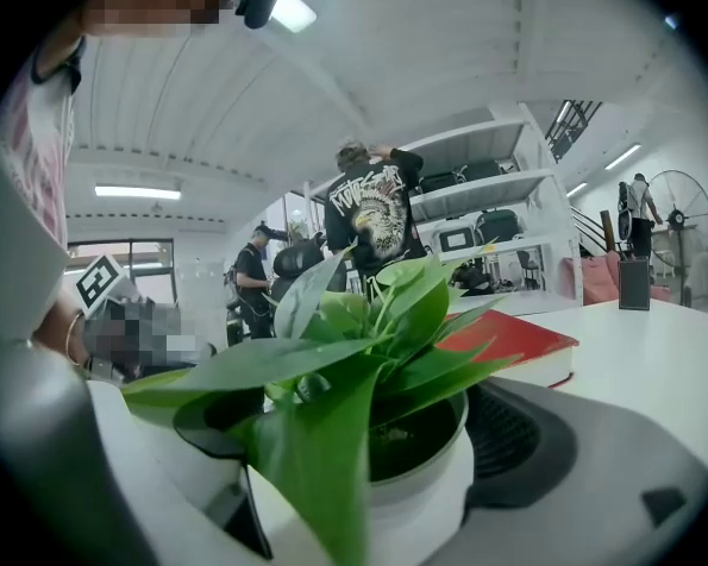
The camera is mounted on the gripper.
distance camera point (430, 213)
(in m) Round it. About 1.45 m.
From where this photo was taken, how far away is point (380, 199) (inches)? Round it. About 30 in.
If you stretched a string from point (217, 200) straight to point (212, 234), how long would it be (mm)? About 1176 mm.
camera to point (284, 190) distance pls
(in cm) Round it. About 300 cm.
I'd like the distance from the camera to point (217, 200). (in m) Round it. About 2.78 m.
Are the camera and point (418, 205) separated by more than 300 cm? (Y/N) N.
